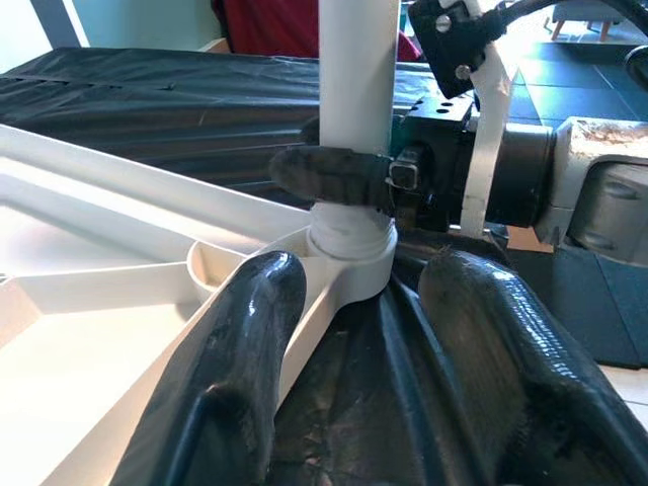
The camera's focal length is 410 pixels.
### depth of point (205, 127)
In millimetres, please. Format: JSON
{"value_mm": 379}

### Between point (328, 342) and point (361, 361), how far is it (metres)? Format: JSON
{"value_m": 0.019}

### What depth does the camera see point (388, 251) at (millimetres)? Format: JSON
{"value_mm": 215}

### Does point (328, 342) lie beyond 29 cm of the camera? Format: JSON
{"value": false}

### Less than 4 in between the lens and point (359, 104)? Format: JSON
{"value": false}

